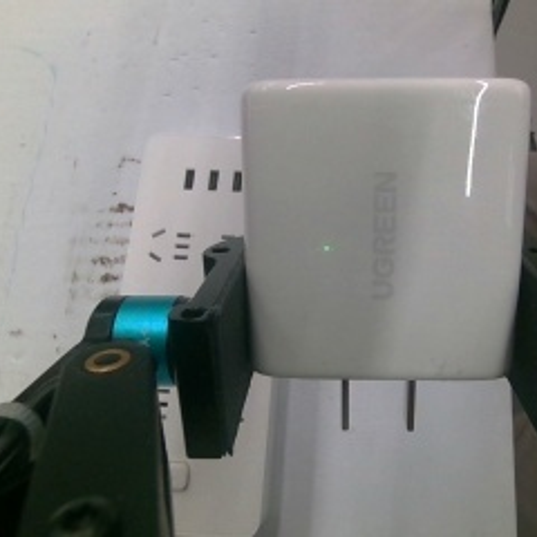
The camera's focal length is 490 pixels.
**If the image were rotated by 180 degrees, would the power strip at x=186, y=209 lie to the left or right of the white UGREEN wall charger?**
right

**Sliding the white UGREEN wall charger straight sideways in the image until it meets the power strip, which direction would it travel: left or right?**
left

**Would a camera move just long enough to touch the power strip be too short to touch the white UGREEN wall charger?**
no

